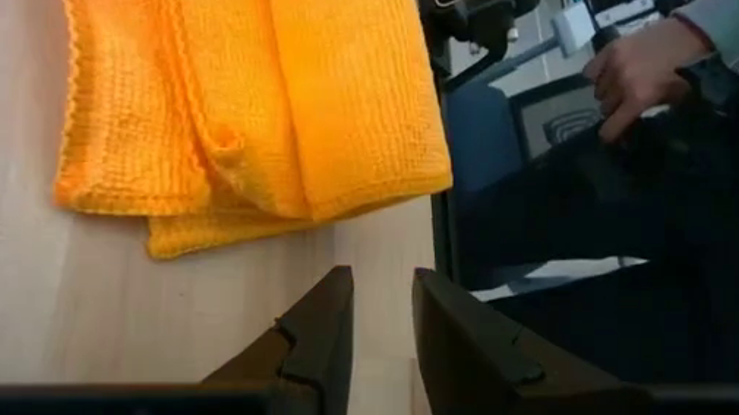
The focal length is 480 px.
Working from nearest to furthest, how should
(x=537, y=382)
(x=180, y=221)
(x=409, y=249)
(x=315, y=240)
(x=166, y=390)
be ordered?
(x=166, y=390), (x=537, y=382), (x=180, y=221), (x=315, y=240), (x=409, y=249)

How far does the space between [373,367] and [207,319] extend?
2.07 inches

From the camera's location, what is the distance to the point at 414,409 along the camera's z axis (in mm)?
138

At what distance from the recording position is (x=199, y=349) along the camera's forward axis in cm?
9.1

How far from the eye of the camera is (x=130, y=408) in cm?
3.3

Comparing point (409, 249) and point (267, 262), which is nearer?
point (267, 262)

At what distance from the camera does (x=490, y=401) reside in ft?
0.21

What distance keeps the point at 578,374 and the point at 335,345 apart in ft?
0.11

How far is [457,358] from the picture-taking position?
0.07m

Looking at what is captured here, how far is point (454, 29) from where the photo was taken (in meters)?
0.22

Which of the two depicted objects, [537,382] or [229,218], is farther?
[229,218]

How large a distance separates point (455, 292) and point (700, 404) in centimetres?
5.5

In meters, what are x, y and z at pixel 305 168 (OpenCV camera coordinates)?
(-0.016, -0.010, 0.118)

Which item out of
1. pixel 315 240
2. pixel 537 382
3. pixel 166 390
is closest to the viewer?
pixel 166 390

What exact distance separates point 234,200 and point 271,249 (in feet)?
0.05

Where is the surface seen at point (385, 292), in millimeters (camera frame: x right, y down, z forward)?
(4, 25, 138)

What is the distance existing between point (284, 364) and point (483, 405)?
0.091 ft

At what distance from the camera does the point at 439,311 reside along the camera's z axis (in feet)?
0.27

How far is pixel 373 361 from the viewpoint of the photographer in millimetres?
129

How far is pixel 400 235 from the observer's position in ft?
0.49

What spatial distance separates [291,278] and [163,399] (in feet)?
0.26

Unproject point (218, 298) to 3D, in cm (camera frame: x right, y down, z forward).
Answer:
(-3.1, 1.9, 9.7)

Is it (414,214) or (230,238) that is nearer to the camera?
(230,238)
